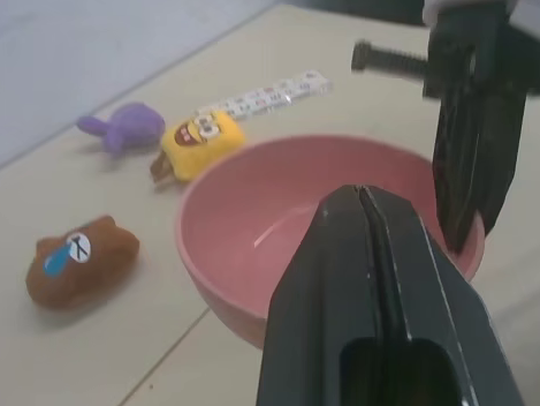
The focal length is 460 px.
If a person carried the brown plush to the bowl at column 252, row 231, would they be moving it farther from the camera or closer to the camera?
Closer
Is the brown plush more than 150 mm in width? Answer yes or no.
No
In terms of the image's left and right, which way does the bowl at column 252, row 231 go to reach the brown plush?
Left
